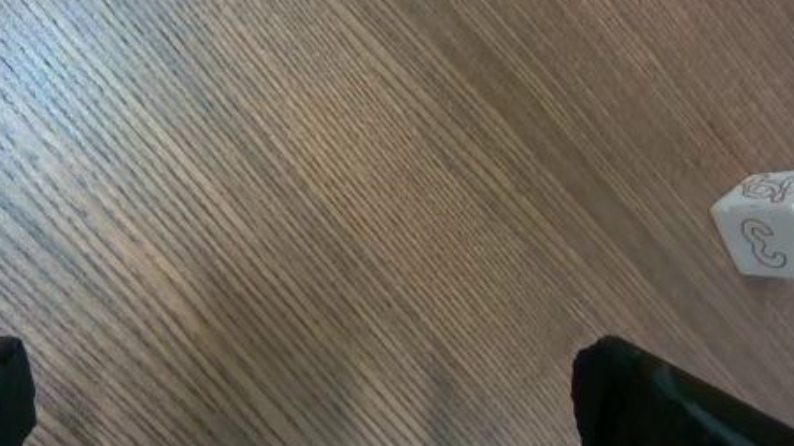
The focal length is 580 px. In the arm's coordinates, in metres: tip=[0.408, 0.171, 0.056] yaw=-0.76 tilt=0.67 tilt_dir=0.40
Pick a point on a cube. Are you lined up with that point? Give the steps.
Cube: pixel (789, 217)
Where the gripper would land if it went straight down: (235, 318)
Error right in the image ≈ 0.185 m
Error up in the image ≈ 0.031 m
Image right, in the arm's axes = (cos(yaw), sin(yaw)) = (cos(-0.76), sin(-0.76)) = (0.725, -0.689)
Image up, in the arm's axes = (-sin(yaw), cos(yaw)) = (0.689, 0.725)
Move = error right × image right + error up × image up = 0.185 × (0.725, -0.689) + 0.031 × (0.689, 0.725) = (0.155, -0.105) m
New position = tip + move = (0.408, 0.171) + (0.155, -0.105) = (0.563, 0.066) m
Distance to move = √(0.155² + (-0.105)²) = 0.187 m
Lined up (within 0.02 m)? 0.187 ≥ 0.02, so no
